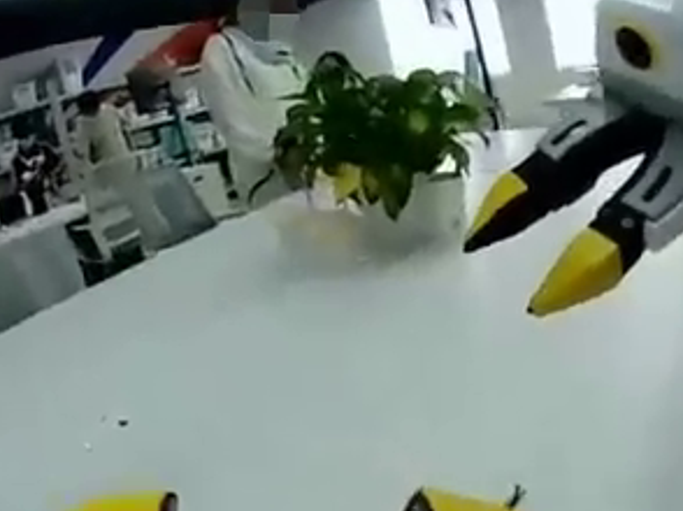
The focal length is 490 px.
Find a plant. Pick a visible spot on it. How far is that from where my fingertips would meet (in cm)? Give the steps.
Where the fingertips would meet: pixel (295, 456), depth ≈ 12.4 cm
Plant: pixel (370, 133), depth ≈ 73.9 cm
Ahead = object depth − fingertip depth = 73.9 − 12.4 = 61.5 cm
Right of the fingertips ≈ 10.5 cm
Down from the fingertips ≈ -25.8 cm
Total distance = √(ahead² + right² + down²) = √(61.5² + 10.5² + (-25.8)²) = 67.5 cm
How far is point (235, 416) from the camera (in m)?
0.493
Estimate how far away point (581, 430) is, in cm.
34.1
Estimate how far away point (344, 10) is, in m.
5.267
